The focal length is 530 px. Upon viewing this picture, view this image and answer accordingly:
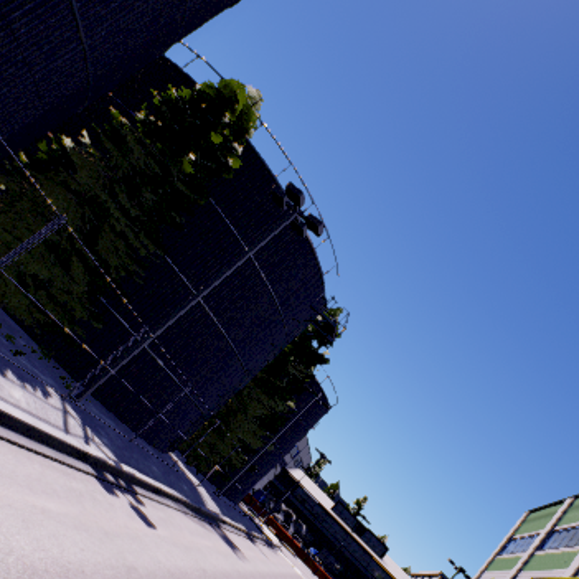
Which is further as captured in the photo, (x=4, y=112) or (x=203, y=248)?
(x=203, y=248)

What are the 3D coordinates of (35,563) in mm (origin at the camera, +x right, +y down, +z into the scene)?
(-2740, 2990, 5514)

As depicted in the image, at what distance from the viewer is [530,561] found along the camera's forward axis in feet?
89.9

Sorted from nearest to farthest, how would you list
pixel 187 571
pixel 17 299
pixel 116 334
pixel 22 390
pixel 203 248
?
pixel 187 571 → pixel 22 390 → pixel 17 299 → pixel 116 334 → pixel 203 248

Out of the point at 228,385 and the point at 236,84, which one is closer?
the point at 236,84

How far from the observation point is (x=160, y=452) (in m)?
26.7

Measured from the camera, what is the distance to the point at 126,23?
13220 millimetres

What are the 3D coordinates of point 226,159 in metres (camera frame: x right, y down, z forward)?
(-2.32, -4.75, 21.14)

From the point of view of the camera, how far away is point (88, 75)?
13.8 meters

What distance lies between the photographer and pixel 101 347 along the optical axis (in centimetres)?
2195

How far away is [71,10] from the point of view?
38.4 feet

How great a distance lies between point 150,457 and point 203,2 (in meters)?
16.2

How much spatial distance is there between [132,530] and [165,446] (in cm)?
1745

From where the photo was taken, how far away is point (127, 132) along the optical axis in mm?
16356

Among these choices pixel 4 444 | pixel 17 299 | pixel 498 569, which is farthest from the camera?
pixel 498 569

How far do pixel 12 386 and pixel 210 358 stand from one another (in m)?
13.5

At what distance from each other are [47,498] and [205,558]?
7.58 m

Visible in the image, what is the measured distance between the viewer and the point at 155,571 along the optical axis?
29.1 feet

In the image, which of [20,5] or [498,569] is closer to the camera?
[20,5]

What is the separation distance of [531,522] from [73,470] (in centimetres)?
3421

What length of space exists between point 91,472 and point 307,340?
29.3m

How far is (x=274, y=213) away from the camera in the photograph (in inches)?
985

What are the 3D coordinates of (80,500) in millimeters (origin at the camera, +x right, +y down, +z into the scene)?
(-3544, 3638, 8761)
